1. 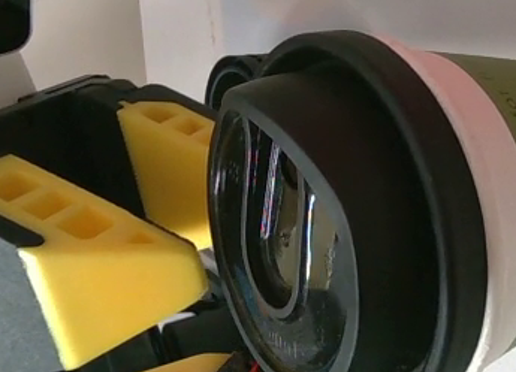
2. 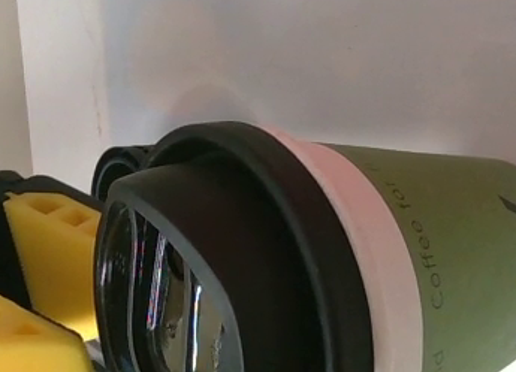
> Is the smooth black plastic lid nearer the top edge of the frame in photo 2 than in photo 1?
No.
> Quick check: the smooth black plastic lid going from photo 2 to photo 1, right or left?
Right.
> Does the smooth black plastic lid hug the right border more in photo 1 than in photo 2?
Yes.
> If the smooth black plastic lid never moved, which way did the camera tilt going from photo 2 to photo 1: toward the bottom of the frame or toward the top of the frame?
Toward the bottom of the frame.
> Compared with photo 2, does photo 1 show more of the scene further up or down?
Down.
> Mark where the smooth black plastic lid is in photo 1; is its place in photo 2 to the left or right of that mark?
Left.
